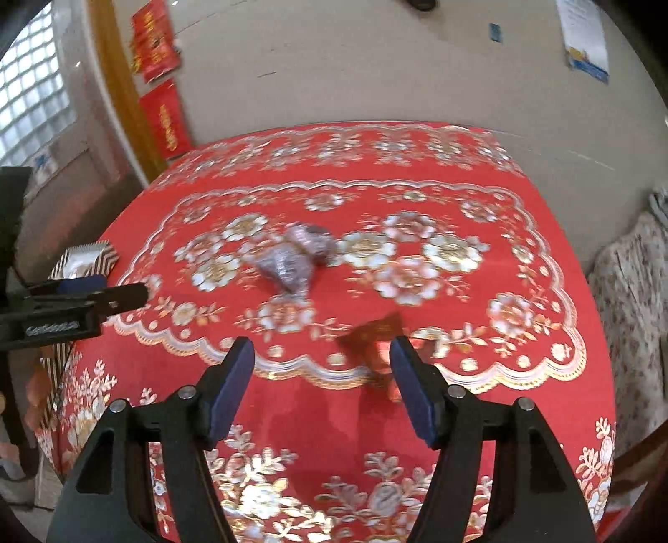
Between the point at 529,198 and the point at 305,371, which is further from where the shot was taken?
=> point at 529,198
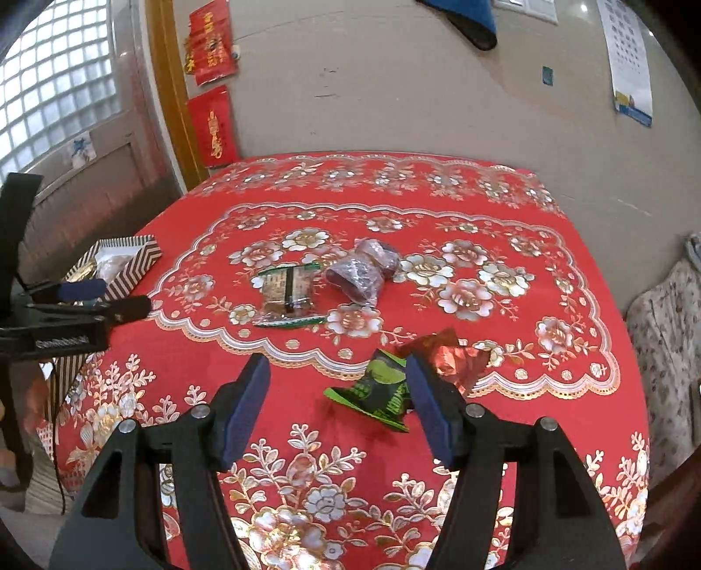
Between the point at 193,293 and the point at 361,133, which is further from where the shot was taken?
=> point at 361,133
